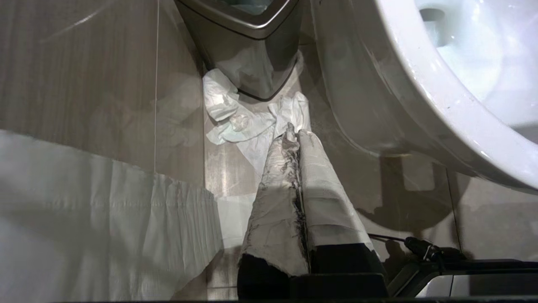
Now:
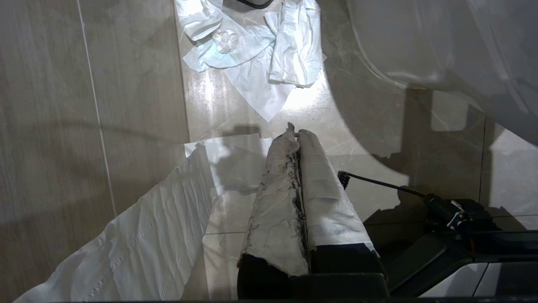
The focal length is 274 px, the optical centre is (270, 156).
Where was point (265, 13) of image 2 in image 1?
[269, 104]
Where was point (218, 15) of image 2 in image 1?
[235, 104]
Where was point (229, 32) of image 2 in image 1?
[242, 115]
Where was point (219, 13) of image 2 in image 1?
[236, 103]
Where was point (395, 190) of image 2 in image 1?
[383, 243]
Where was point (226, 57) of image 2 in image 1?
[239, 133]
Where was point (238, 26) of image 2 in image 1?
[248, 112]
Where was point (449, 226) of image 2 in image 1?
[425, 259]
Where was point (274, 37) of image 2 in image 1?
[275, 119]
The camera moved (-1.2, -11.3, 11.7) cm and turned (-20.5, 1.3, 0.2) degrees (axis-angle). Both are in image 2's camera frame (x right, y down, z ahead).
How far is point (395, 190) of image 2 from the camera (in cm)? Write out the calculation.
Same point in image 1: (383, 243)
Lens distortion: small
With the camera's turn undone = (383, 243) rotated by (20.5, -1.3, -0.2) degrees = (371, 142)
Shift in y = 142 - 190 = -48 px
Pixels from centre = 142 - 156 = -14 px
Depth = (focal length × move down - pixels from centre × move ahead) / shift = (274 × (-11.3) - (-14) × 11.7) / (-48) = (-3096.2 - (-163.8)) / (-48) = -2932.4 / (-48) = 61.1 cm
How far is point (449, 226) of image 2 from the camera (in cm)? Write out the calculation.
Same point in image 1: (425, 259)
Lens distortion: small
With the camera's turn undone = (425, 259) rotated by (20.5, -1.3, -0.2) degrees = (408, 155)
Shift in y = 155 - 226 = -71 px
Pixels from centre = 155 - 156 = -1 px
Depth = (focal length × move down - pixels from centre × move ahead) / shift = (274 × (-11.3) - (-1) × 11.7) / (-71) = (-3096.2 - (-11.7)) / (-71) = -3084.5 / (-71) = 43.4 cm
